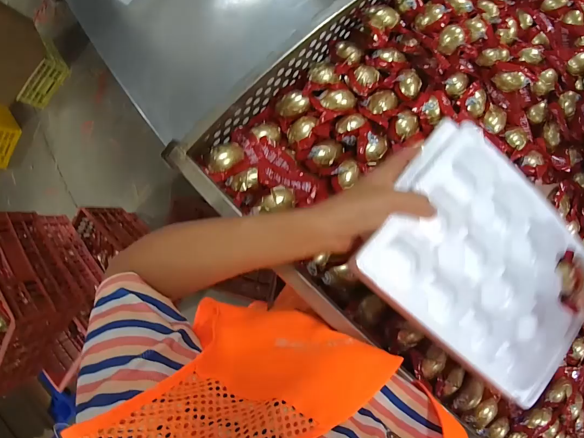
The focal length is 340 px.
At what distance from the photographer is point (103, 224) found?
1.092 m

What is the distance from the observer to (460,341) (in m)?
0.289

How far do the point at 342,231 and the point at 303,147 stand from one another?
0.720ft

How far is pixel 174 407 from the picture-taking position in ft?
0.662

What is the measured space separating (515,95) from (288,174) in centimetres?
42.0

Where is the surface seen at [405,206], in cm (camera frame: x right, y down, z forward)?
(10.4, -1.2, 29.5)

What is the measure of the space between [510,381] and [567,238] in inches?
7.11

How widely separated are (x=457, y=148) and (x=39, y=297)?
0.851 meters

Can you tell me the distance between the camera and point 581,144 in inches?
16.59

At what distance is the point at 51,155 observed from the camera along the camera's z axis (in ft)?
5.814

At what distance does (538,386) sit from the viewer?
0.259 m

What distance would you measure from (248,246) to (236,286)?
989mm

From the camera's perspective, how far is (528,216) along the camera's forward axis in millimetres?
309

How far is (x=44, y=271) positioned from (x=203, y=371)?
2.297ft

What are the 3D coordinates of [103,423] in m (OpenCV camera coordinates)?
(-0.124, 0.126, 0.158)

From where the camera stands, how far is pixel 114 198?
1.579 meters

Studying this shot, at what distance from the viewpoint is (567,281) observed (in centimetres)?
28.2

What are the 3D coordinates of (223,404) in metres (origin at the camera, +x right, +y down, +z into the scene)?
(-0.057, 0.142, 0.228)
